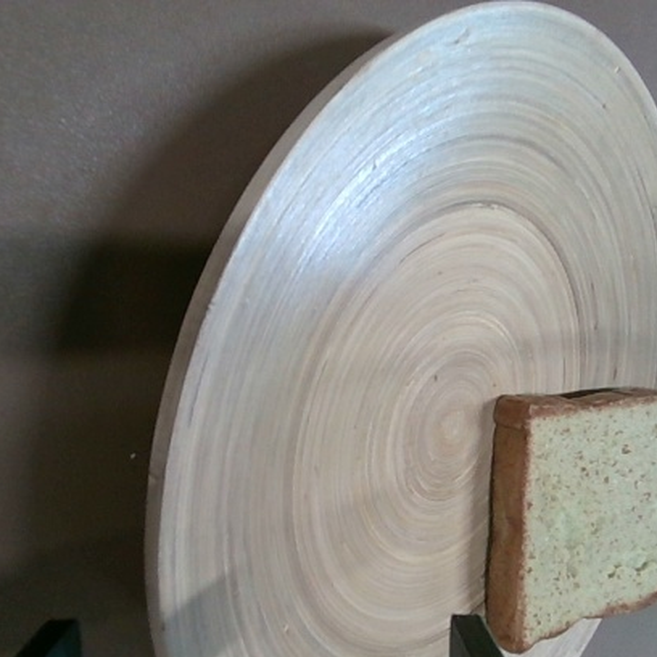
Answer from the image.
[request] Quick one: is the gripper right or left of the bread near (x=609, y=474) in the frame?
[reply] Left
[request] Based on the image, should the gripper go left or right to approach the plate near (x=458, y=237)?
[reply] Right
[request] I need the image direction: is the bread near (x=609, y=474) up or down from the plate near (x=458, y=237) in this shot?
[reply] Down
